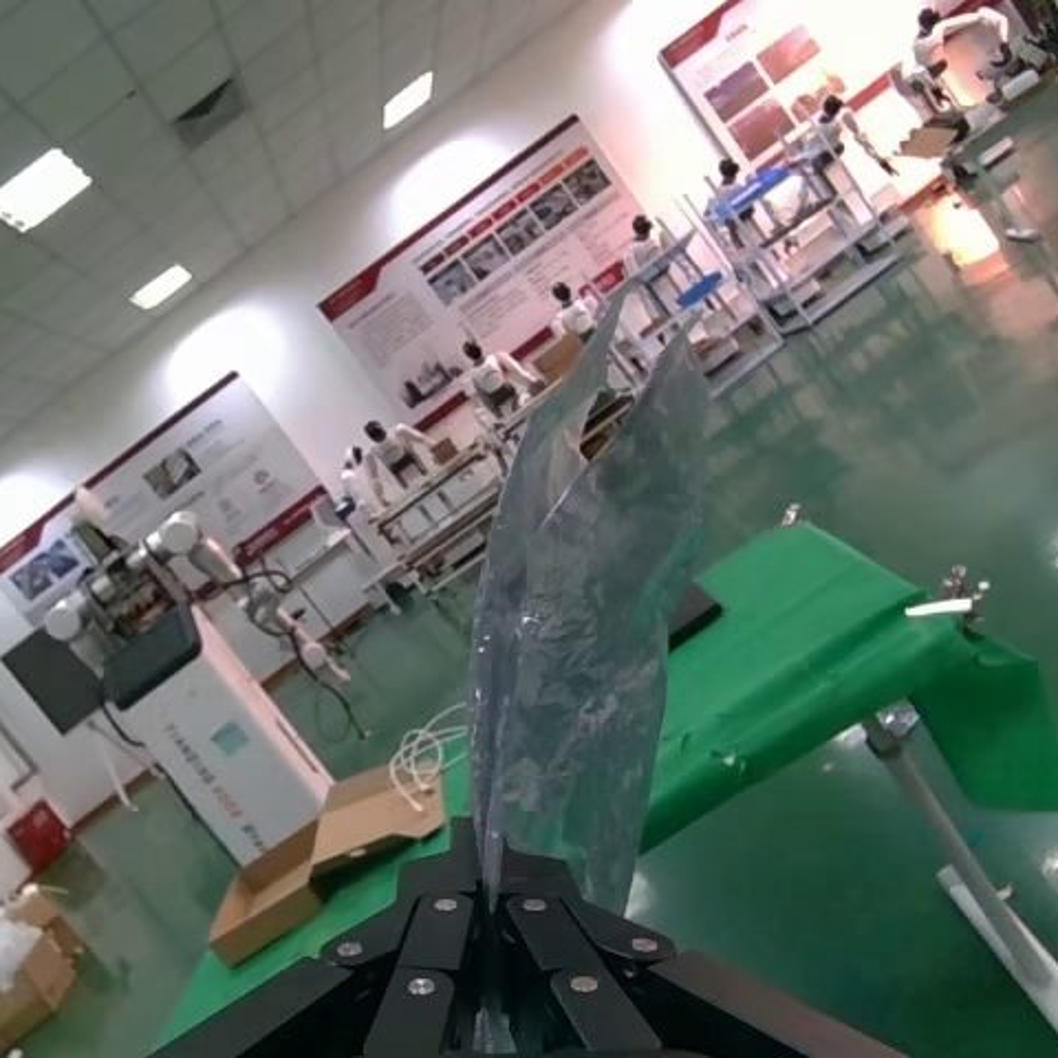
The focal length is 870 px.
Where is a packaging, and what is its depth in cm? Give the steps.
Pixel: (369, 821)
Opposite edges: (212, 929), (399, 798)
Size in pixels = √((399 - 212)² + (929 - 798)²) = 228 px
True size ≈ 36.2 cm
Distance from the camera = focal length × true size / size in pixels = 870 × 36.2 / 228 = 138.1 cm
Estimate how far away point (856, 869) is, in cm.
172.0
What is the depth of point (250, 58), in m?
6.175
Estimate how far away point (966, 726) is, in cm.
93.7
